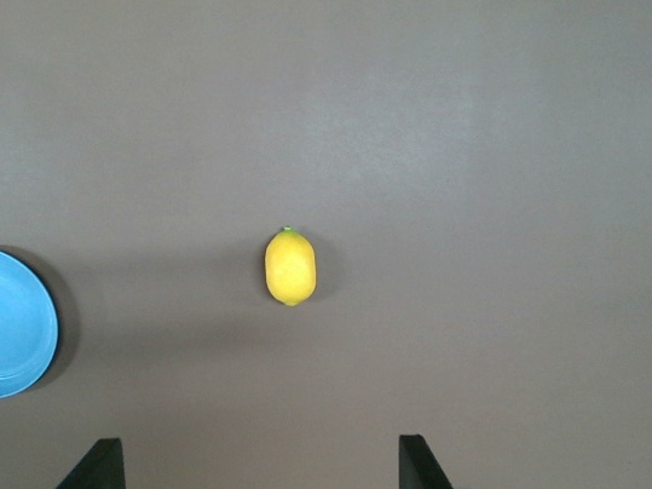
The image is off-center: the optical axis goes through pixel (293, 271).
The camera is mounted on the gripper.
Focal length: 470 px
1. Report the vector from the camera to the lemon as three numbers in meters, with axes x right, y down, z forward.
[-0.001, 0.004, 0.533]
